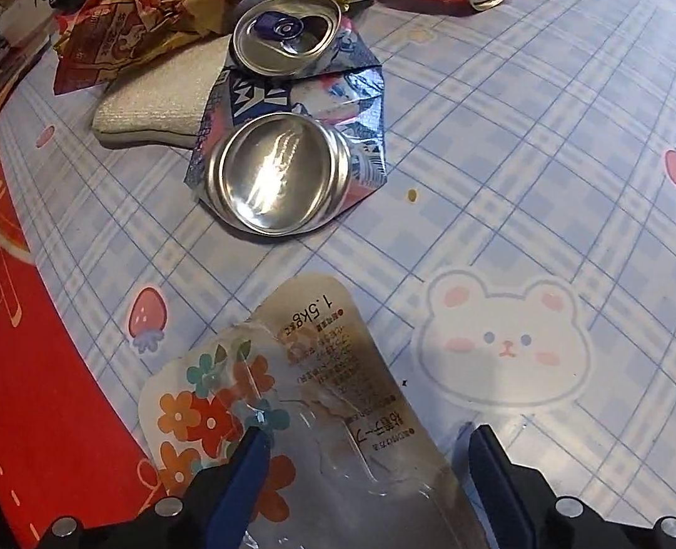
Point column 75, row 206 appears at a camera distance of 0.206 metres.
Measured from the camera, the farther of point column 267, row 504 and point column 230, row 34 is point column 230, row 34.
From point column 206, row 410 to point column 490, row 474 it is 0.103 metres.
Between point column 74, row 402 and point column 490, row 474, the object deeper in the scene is point column 74, row 402.
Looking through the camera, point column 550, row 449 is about 0.109 metres away.
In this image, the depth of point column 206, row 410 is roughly 0.134 metres.
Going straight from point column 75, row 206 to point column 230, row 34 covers 0.144 metres.
